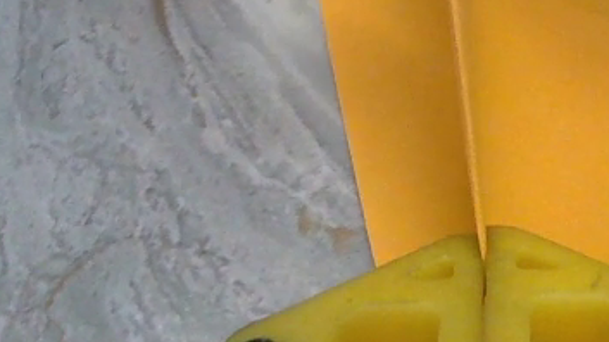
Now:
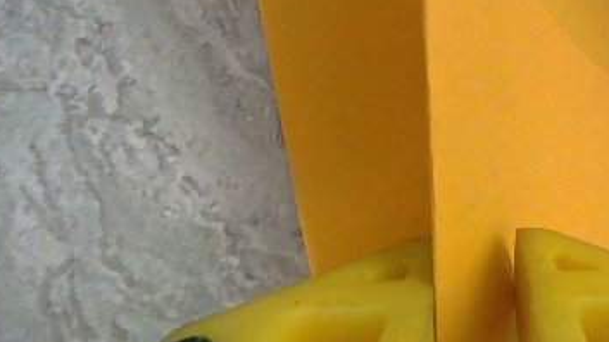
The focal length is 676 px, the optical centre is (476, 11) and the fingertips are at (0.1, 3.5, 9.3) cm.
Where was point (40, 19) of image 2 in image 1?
[120, 182]
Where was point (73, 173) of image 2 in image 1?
[159, 297]
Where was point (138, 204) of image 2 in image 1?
[207, 312]
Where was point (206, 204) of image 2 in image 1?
[254, 301]
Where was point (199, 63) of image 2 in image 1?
[230, 182]
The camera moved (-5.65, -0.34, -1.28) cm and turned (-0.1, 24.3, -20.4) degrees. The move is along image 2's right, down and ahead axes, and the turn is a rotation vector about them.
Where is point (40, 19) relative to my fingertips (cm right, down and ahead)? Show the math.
Match in image 1: (120, 182)
Lens distortion: small
Without the rotation = (120, 182) rotated by (0.1, -24.3, 20.4) degrees = (-452, -5)
Shift in x = -452 − 40 = -492 px
Pixels from centre = -452 − 476 = -928 px
Depth = (focal length × move right − pixels from centre × move ahead) ÷ shift = (676 × (-5.65) − (-928) × (-1.28)) ÷ (-492) = (-3819.4 − 1187.84) ÷ (-492) = -5007.24 ÷ (-492) = 10.2 cm
Right of the camera = (x − centre x) × depth ÷ focal length = (40 − 476) × 10.2 ÷ 676 = -6.6 cm
Down from the camera = (y − centre y) × depth ÷ focal length = (19 − 11) × 10.2 ÷ 676 = 0.1 cm
From the fingertips = (right, down, depth) − fingertips = (-6.6, 0.1, 10.2) − (0.1, 3.5, 9.3) = (-6.7, -3.4, 0.9) cm
If I closed now, would that point be between the fingertips? no
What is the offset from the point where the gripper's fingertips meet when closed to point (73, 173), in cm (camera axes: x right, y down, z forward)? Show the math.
Match in image 1: (159, 297)
Lens distortion: small
Without the rotation = (159, 297) rotated by (0.1, -24.3, 20.4) degrees = (-446, 170)
Shift in x = -446 − 73 = -519 px
Pixels from centre = -446 − 476 = -922 px
Depth = (focal length × move right − pixels from centre × move ahead) ÷ shift = (676 × (-5.65) − (-922) × (-1.28)) ÷ (-519) = (-3819.4 − 1180.16) ÷ (-519) = -4999.56 ÷ (-519) = 9.6 cm
Right of the camera = (x − centre x) × depth ÷ focal length = (73 − 476) × 9.6 ÷ 676 = -5.7 cm
Down from the camera = (y − centre y) × depth ÷ focal length = (173 − 11) × 9.6 ÷ 676 = 2.3 cm
From the fingertips = (right, down, depth) − fingertips = (-5.7, 2.3, 9.6) − (0.1, 3.5, 9.3) = (-5.8, -1.2, 0.3) cm
If I closed now, would that point be between the fingertips? no
